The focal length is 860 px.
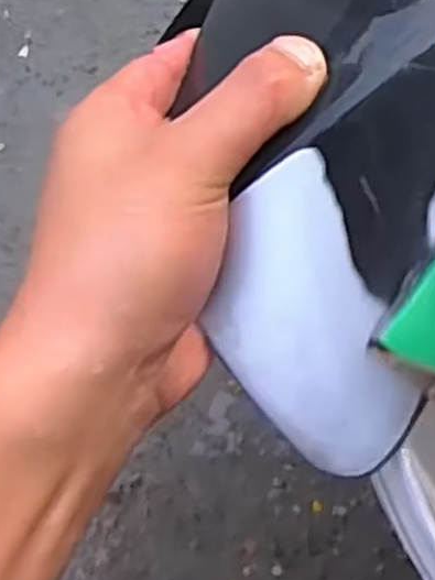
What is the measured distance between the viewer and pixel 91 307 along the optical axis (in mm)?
232

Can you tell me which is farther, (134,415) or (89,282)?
(134,415)

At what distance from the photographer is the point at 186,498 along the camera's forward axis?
613 millimetres

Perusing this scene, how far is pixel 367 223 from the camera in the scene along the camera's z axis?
0.813ft

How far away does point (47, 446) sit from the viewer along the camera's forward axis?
23.9 cm

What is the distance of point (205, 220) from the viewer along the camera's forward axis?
239mm

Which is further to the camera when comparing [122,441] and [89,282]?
[122,441]

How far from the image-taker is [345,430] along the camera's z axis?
10.15 inches

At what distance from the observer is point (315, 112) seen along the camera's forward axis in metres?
0.246

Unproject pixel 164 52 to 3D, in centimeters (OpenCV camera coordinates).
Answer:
(-1.9, -8.6, 30.1)

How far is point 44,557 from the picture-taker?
25.0 centimetres

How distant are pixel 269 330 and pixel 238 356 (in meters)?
0.013

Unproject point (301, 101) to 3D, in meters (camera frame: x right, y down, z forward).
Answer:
(0.024, -0.055, 0.243)

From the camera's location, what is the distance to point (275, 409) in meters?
0.266

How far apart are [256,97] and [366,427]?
0.329 feet

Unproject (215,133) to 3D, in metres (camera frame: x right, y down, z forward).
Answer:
(-0.001, -0.043, 0.234)

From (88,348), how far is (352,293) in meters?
0.077

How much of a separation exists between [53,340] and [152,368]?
31 millimetres

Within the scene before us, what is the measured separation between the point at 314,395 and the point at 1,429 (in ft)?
0.293

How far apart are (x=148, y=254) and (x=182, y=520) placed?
0.413m
